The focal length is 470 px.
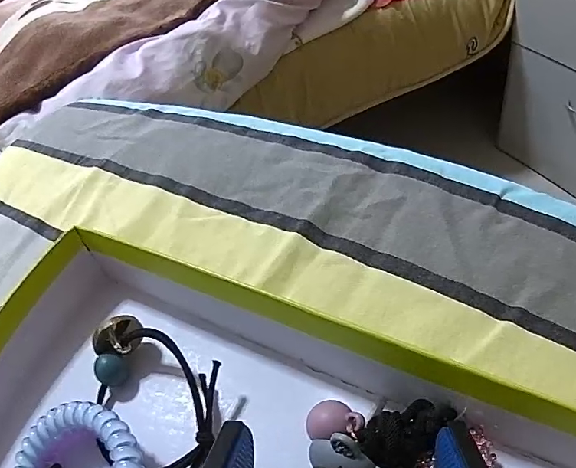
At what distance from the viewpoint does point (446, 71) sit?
77.3 cm

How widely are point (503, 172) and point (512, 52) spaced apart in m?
0.262

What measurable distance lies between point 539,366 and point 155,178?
202mm

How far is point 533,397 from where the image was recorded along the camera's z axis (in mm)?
105

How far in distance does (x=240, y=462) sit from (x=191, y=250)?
0.115 meters

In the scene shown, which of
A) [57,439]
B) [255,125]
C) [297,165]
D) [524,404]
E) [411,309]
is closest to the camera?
[524,404]

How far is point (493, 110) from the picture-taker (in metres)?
1.035

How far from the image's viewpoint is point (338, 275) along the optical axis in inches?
7.13

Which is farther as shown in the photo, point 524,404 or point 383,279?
point 383,279

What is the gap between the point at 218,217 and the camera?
8.44 inches

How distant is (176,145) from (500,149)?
886 mm

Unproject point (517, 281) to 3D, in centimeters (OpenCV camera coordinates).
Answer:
(8.8, 1.6, 16.5)

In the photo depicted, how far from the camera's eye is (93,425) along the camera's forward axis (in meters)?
0.133

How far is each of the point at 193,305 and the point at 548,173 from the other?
3.030ft

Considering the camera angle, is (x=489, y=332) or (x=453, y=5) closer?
(x=489, y=332)

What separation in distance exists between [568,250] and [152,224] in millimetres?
187

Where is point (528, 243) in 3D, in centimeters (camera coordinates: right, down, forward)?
(9.8, 0.1, 17.6)

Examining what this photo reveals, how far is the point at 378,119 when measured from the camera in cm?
104.0

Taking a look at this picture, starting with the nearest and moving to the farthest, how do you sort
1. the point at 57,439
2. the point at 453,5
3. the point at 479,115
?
1. the point at 57,439
2. the point at 453,5
3. the point at 479,115

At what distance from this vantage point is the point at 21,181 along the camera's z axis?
0.280m

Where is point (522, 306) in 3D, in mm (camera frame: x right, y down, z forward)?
(87, 25, 158)

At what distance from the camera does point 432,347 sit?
0.154 meters

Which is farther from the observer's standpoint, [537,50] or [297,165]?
[537,50]
